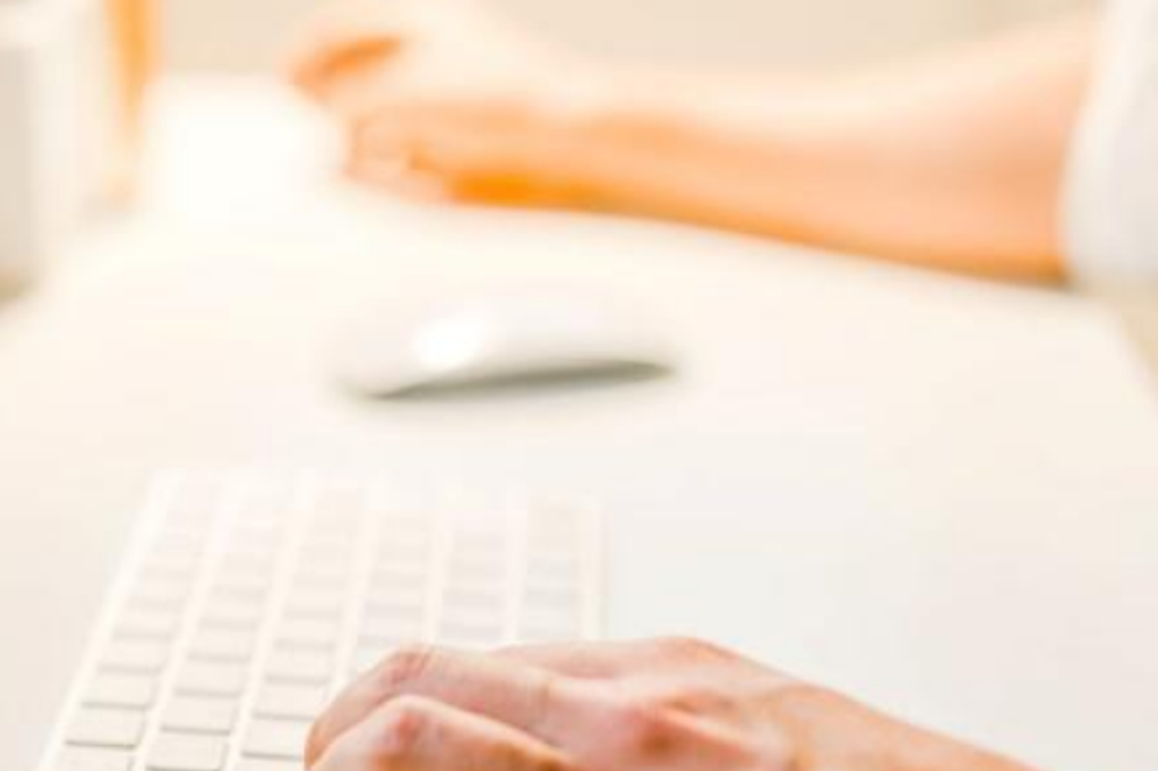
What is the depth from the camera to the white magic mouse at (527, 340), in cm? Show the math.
Edge pixels: (338, 361), (668, 335)
True size across the view ≈ 12.0 cm
Size in pixels = √((668 - 338)² + (361 - 335)²) = 331 px
Focal length ≈ 2150 px
Distance from the camera = focal length × true size / size in pixels = 2150 × 12.0 / 331 = 77.9 cm
